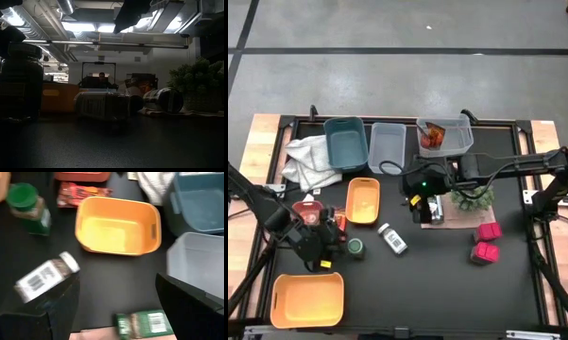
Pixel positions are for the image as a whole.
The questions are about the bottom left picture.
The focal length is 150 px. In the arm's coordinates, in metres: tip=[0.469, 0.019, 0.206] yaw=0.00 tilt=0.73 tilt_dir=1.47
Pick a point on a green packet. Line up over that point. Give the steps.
Green packet: at (144, 322)
Spot straight below the gripper: (98, 301)
Error right in the picture ~ 0.074 m
Error up in the picture ~ -0.036 m
Picture right, in the arm's axes = (cos(yaw), sin(yaw)) = (cos(0.00), sin(0.00)) = (1.000, 0.000)
Picture up, in the arm's axes = (-sin(yaw), cos(yaw)) = (0.000, 1.000)
Move = error right * picture right + error up * picture up = 0.074 * (1.000, 0.000) + (-0.036) * (0.000, 1.000) = (0.074, -0.036) m
Target = tip + move = (0.469, 0.019) + (0.074, -0.036) = (0.543, -0.017) m
Distance to move = sqrt(0.074**2 + (-0.036)**2) = 0.082 m
Lined up already (within 0.02 m)? 0.082 >= 0.02, so no
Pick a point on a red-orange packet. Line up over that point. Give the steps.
Red-orange packet: at (83, 193)
Spot straight below the gripper: (98, 301)
Error right in the picture ~ -0.039 m
Error up in the picture ~ 0.238 m
Picture right, in the arm's axes = (cos(yaw), sin(yaw)) = (cos(0.00), sin(0.00)) = (1.000, 0.000)
Picture up, in the arm's axes = (-sin(yaw), cos(yaw)) = (0.000, 1.000)
Move = error right * picture right + error up * picture up = -0.039 * (1.000, 0.000) + 0.238 * (0.000, 1.000) = (-0.039, 0.238) m
Target = tip + move = (0.469, 0.019) + (-0.039, 0.238) = (0.430, 0.257) m
Distance to move = sqrt((-0.039)**2 + 0.238**2) = 0.241 m
Lined up already (within 0.02 m)? 0.241 >= 0.02, so no
